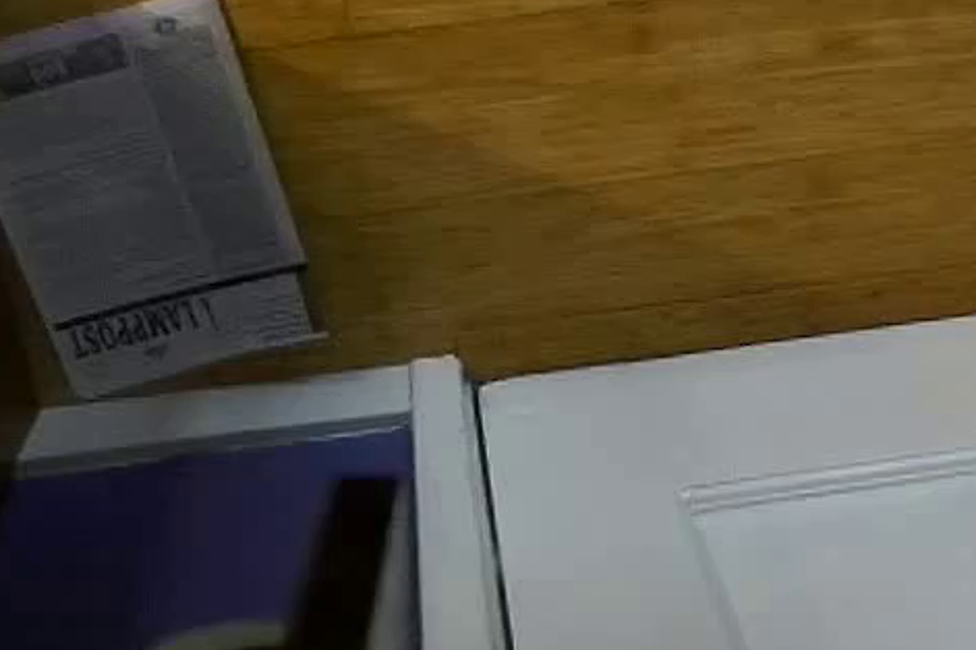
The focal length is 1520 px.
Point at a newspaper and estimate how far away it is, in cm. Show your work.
Position in the image: (139, 199)
Endpoints: (78, 17), (193, 369)
Apparent size = sqrt((193 - 78)**2 + (369 - 17)**2) = 370 px
Physical size ~ 27.9 cm
Depth = focal length * physical size / apparent size = 1520 * 27.9 / 370 = 114.6 cm
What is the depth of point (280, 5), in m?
1.090
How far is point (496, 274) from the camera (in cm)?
118.9
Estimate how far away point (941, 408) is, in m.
1.094
